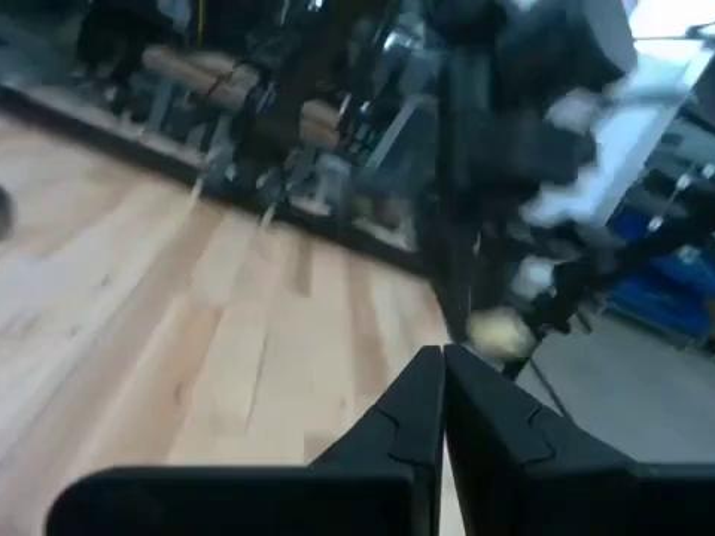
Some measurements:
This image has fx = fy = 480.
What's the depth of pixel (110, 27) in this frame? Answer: 3727 millimetres
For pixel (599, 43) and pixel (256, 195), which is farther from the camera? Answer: pixel (256, 195)
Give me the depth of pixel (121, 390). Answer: 346 millimetres
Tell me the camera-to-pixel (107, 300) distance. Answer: 429 millimetres
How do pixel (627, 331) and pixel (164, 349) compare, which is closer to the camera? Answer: pixel (164, 349)
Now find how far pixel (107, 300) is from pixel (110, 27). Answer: 4082 millimetres
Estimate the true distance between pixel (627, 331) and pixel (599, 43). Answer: 5172 millimetres
